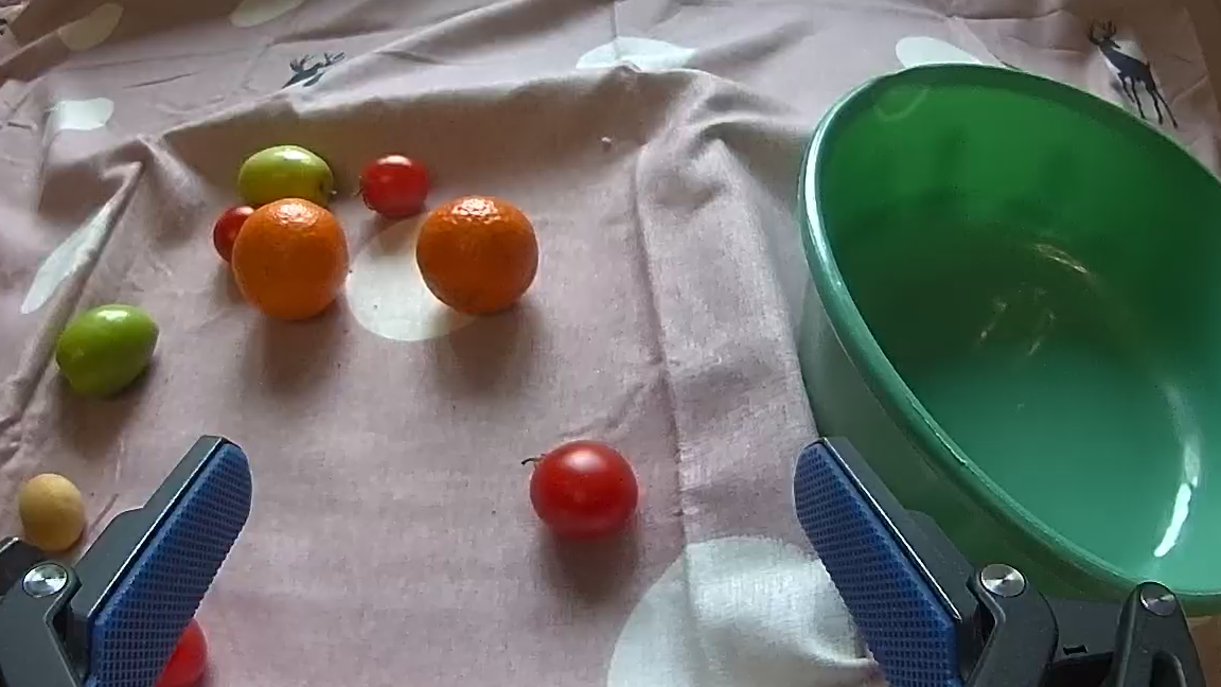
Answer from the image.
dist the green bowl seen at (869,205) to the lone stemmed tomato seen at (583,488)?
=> 145 millimeters.
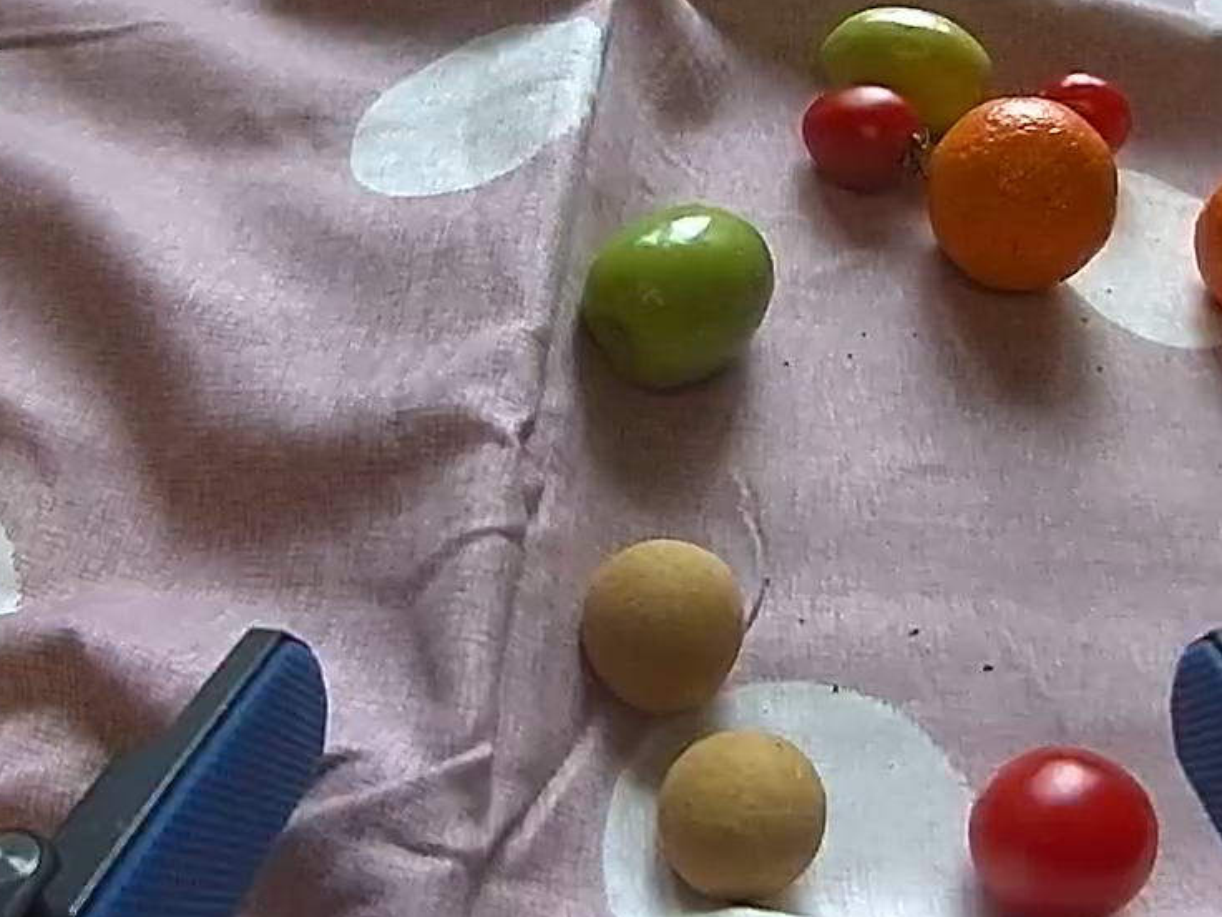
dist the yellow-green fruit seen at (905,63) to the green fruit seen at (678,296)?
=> 110 millimeters.
